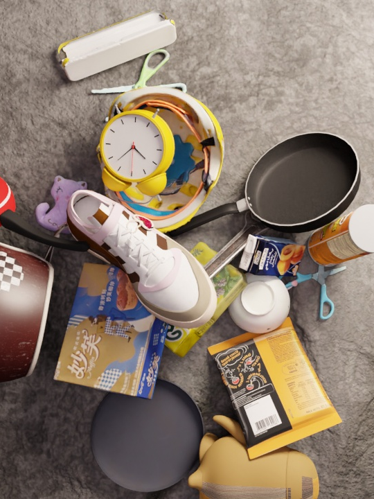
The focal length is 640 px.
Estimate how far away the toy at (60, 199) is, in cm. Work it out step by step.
Edges: (73, 180), (45, 228)
Physical size parallel to the image plane ≈ 9.9 cm
Size in the image = sqrt((73 - 45)^2 + (228 - 180)^2) = 56 px
Depth = focal length * physical size / size in the image = 640 * 9.9 / 56 = 113.1 cm
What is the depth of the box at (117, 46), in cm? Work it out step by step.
Edges: (61, 66), (174, 22)
Physical size parallel to the image plane ≈ 21.6 cm
Size in the image = sqrt((174 - 61)^2 + (66 - 22)^2) = 121 px
Depth = focal length * physical size / size in the image = 640 * 21.6 / 121 = 114.2 cm
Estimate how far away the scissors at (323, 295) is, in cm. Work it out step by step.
Edges: (285, 285), (346, 267)
Physical size parallel to the image plane ≈ 11.7 cm
Size in the image = sqrt((346 - 285)^2 + (285 - 267)^2) = 64 px
Depth = focal length * physical size / size in the image = 640 * 11.7 / 64 = 117.0 cm
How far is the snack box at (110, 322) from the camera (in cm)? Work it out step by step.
Edges: (117, 267), (89, 387)
Physical size parallel to the image plane ≈ 20.5 cm
Size in the image = sqrt((117 - 89)^2 + (387 - 267)^2) = 123 px
Depth = focal length * physical size / size in the image = 640 * 20.5 / 123 = 106.7 cm
